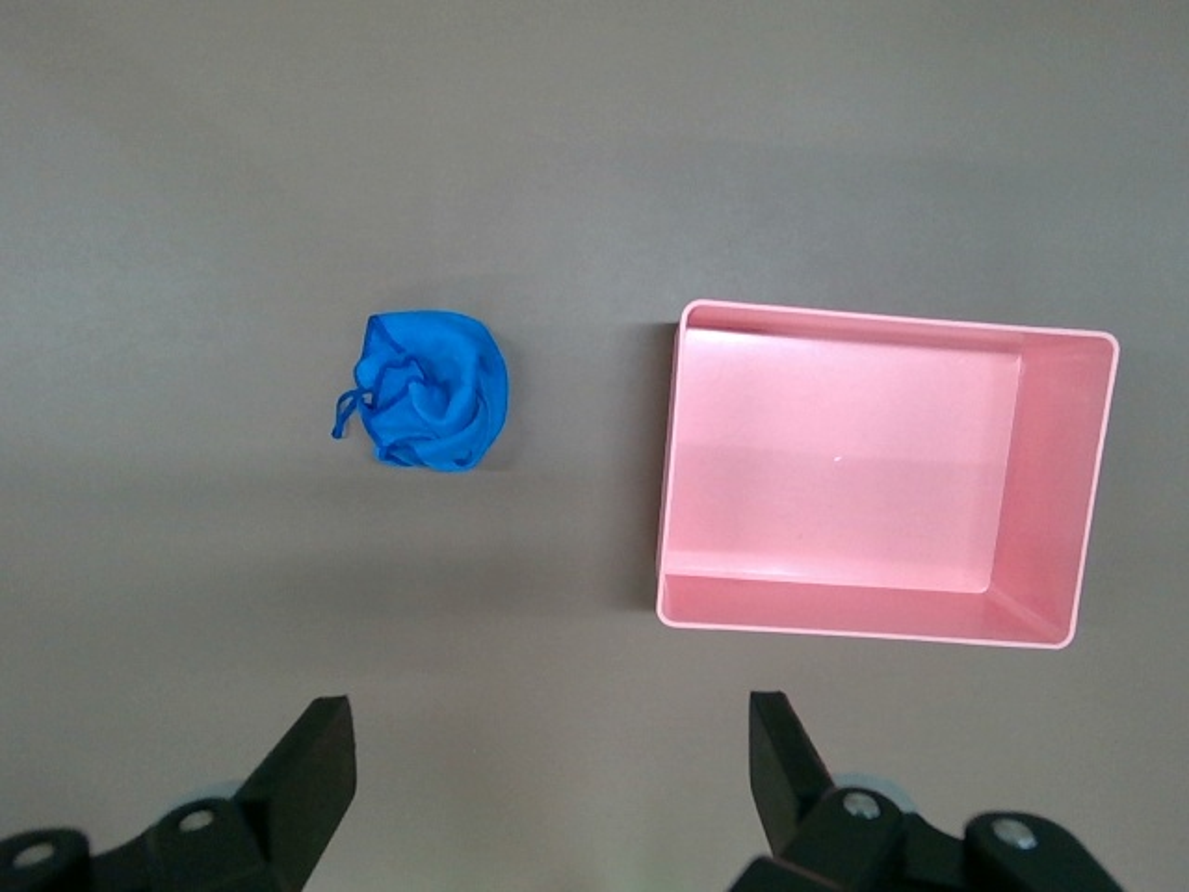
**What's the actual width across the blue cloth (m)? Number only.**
0.130

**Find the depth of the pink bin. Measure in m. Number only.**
0.630

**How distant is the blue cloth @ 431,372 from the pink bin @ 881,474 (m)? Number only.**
0.397

